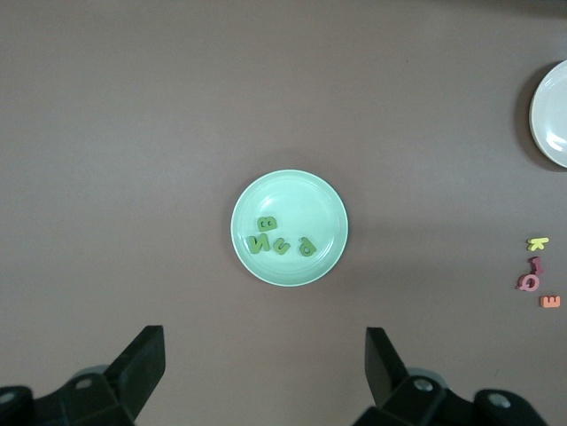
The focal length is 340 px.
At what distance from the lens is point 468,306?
2.101 feet

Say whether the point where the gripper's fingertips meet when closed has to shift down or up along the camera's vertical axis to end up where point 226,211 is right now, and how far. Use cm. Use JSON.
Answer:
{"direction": "up", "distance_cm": 7.1}

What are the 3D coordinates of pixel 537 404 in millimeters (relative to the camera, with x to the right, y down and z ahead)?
(486, 363, 661)

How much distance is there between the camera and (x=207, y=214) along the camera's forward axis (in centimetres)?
60.5

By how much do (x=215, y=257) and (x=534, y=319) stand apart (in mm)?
613

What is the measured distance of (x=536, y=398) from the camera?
66.1 cm

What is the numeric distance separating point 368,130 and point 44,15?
1.901 ft

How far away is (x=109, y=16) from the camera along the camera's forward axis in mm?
574

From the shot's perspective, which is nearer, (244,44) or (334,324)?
(244,44)

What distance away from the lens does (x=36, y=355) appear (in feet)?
1.992

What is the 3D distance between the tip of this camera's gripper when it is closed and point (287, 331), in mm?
486

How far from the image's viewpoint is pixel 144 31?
578mm

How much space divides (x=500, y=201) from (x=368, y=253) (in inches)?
10.32

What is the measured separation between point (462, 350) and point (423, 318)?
0.336 ft

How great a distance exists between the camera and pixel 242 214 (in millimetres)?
595

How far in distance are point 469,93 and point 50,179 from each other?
2.471 feet

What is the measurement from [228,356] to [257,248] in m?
0.207

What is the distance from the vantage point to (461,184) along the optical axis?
2.046ft

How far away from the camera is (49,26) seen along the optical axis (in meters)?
0.570

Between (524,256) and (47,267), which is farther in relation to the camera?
(524,256)

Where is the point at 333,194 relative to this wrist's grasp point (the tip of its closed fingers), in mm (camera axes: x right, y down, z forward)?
(91, -100, 424)

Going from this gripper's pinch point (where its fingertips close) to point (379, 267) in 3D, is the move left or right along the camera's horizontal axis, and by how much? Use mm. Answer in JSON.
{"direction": "right", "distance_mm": 181}

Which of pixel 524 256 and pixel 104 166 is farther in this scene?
pixel 524 256

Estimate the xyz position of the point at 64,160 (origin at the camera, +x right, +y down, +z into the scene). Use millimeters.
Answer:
(-382, -97, 586)

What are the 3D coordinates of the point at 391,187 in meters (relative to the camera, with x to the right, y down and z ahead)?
(0.189, -0.052, 0.618)
